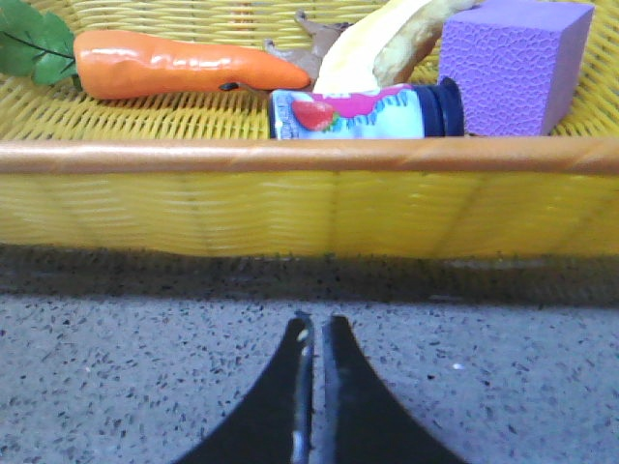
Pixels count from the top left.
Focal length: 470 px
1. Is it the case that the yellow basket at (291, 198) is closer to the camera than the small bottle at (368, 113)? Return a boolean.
True
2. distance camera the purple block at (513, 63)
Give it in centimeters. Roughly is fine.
24 cm.
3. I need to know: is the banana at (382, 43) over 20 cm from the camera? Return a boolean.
True
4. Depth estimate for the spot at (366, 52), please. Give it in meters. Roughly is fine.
0.27 m.
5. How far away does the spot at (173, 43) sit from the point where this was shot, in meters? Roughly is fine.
0.29 m.
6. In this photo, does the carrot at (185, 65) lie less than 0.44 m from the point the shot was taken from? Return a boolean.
True
